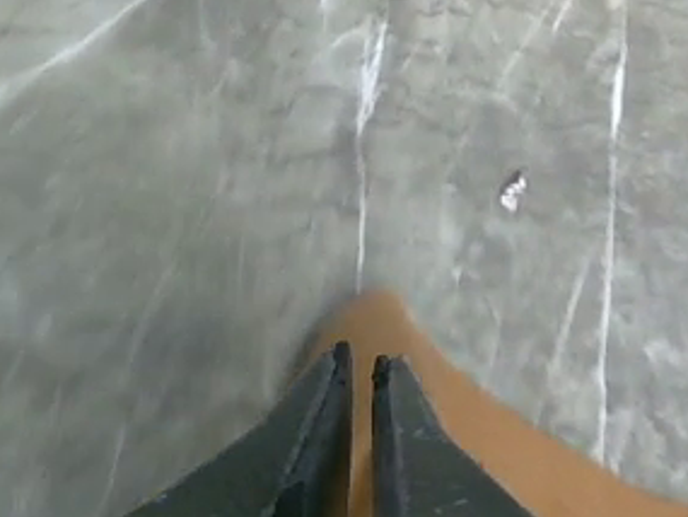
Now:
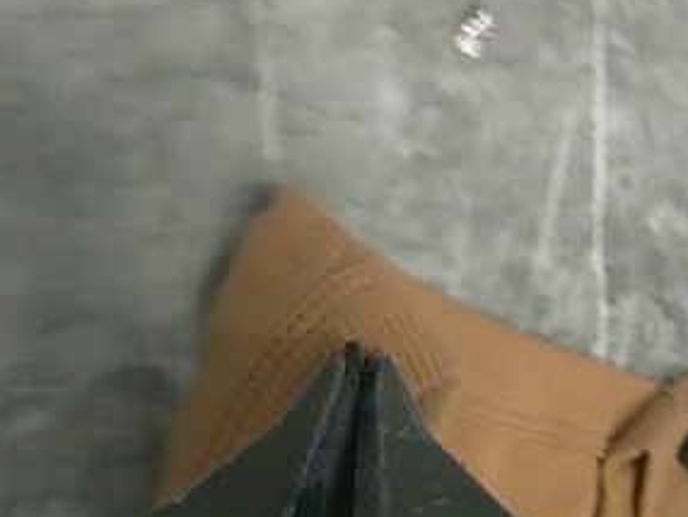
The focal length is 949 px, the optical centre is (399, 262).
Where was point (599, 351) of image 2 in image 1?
[598, 449]
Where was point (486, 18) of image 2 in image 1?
[523, 182]
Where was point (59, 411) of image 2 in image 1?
[198, 422]
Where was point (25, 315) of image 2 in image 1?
[187, 351]
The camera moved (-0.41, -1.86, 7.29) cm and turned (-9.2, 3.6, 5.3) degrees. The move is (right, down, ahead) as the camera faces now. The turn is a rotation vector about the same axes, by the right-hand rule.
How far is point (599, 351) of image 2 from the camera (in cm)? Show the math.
In image 1: (598, 449)
Lens distortion: small
Without the rotation = (598, 449) rotated by (9.2, -3.6, -5.3) degrees = (543, 277)
Disparity in y = 277 - 351 = -74 px
Pixels from centre = 277 - 262 = 15 px
Depth = (focal length * move down - pixels from centre * move ahead) / disparity = (949 * (-1.86) - 15 * 7.29) / (-74) = (-1765.14 - 109.35) / (-74) = -1874.49 / (-74) = 25.3 cm
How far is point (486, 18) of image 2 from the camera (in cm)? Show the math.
In image 1: (523, 182)
Lens distortion: small
Without the rotation = (523, 182) rotated by (9.2, -3.6, -5.3) degrees = (450, 17)
Disparity in x = 450 - 486 = -36 px
Pixels from centre = 450 - 399 = 51 px
Depth = (focal length * move right - pixels from centre * move ahead) / disparity = (949 * (-0.41) - 51 * 7.29) / (-36) = (-389.09 - 371.79) / (-36) = -760.88 / (-36) = 21.1 cm
